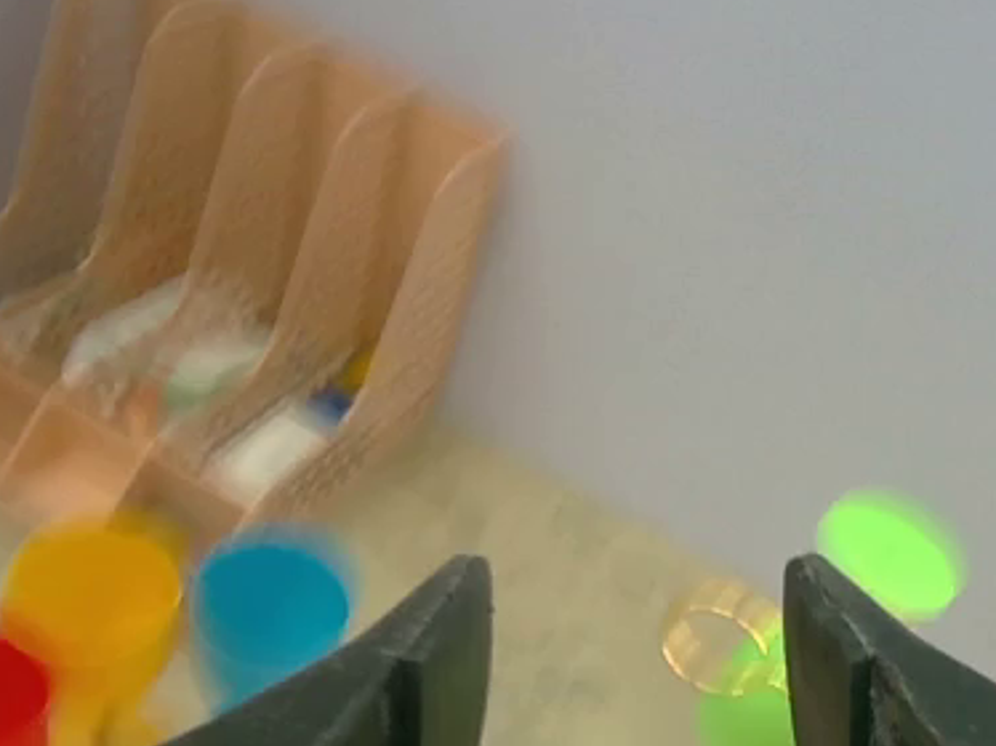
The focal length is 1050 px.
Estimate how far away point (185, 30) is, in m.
0.742
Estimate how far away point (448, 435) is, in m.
0.926
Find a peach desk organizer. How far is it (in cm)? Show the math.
Position in the image: (219, 161)
Edge pixels: (24, 513), (302, 27)
Size in pixels = √((302 − 24)² + (513 − 27)²) = 560 px
Actual size ≈ 40.8 cm
Distance = focal length × actual size / size in pixels = 1050 × 40.8 / 560 = 76.5 cm
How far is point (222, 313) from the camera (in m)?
0.814
